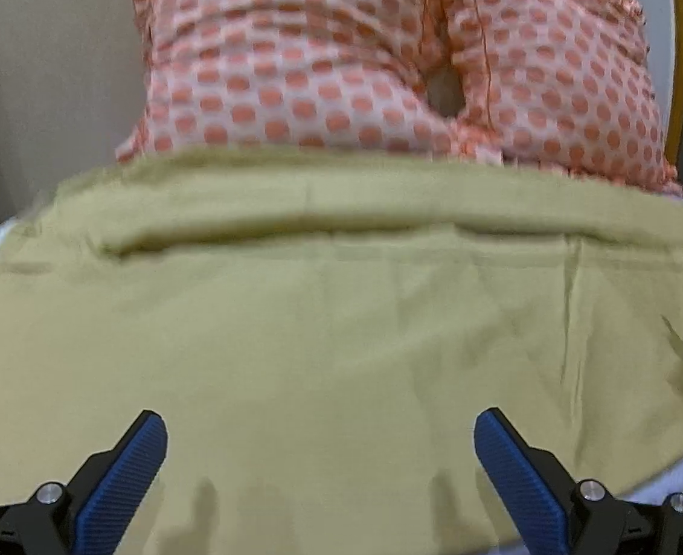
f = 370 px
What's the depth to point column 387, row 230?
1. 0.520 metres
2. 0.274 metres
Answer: 2
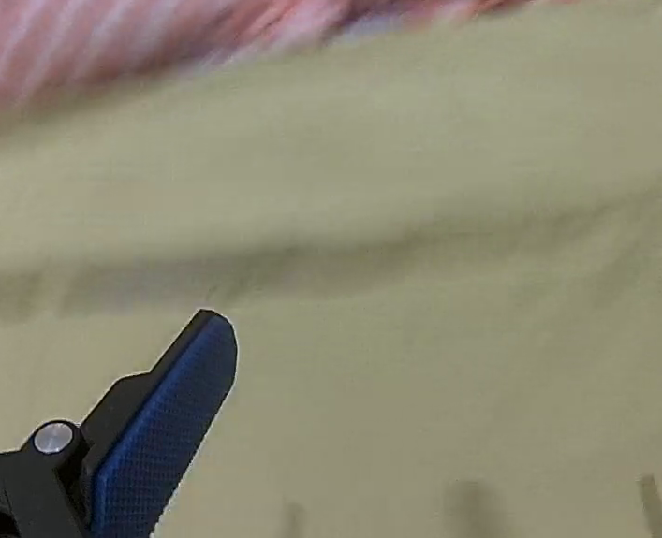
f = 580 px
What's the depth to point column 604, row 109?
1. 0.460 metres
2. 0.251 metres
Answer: 2
